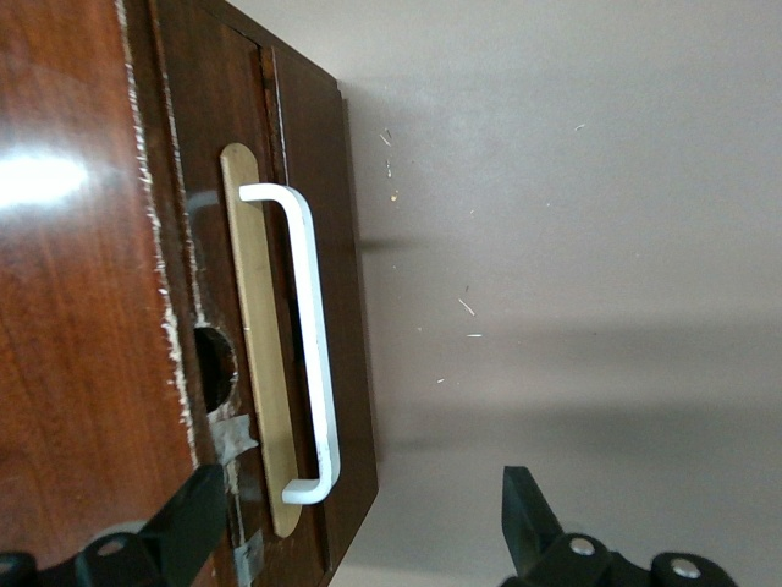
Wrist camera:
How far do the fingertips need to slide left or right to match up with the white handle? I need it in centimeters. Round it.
left by 4
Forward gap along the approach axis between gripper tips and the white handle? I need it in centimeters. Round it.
8
